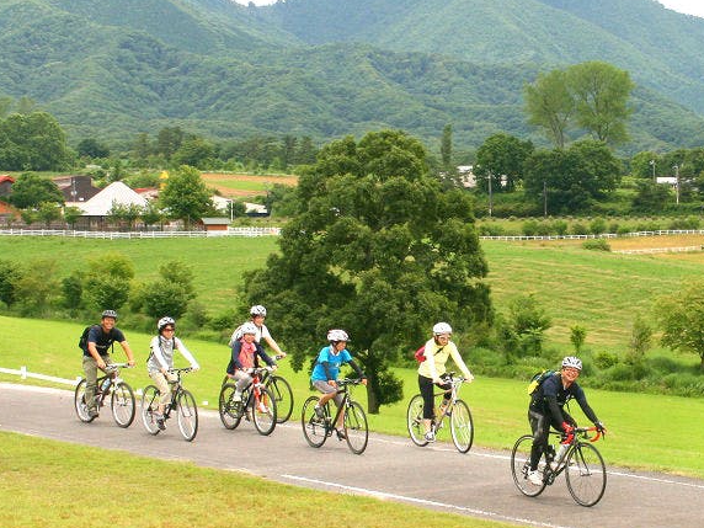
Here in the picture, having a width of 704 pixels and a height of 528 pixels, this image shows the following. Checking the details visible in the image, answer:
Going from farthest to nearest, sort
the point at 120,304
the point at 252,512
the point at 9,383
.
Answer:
1. the point at 120,304
2. the point at 9,383
3. the point at 252,512

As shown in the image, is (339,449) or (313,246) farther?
(313,246)

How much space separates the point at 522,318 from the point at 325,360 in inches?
1778

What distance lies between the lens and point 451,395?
2195 cm

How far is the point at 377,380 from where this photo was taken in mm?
38183

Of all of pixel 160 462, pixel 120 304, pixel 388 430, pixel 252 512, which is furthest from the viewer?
pixel 120 304

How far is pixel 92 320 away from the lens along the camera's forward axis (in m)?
76.6

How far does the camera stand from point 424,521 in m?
16.3

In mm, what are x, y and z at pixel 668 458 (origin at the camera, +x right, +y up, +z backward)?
(5942, -3648, -23382)

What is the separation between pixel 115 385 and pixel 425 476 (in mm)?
8205

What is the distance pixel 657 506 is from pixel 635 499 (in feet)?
1.89

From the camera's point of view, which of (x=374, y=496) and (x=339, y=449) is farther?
(x=339, y=449)

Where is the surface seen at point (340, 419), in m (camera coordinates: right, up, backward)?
(-0.19, -2.70, -22.12)

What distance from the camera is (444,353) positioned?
21.6 m

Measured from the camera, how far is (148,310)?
76.4 meters

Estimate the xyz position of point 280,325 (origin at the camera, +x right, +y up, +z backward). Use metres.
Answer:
(-2.18, -1.87, -38.56)

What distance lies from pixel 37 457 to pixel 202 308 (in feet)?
182

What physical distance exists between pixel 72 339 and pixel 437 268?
2763 cm

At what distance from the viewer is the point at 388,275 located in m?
37.9

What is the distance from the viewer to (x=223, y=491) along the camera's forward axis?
18272mm

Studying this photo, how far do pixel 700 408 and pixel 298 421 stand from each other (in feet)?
91.0

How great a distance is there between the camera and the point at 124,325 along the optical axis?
75679mm
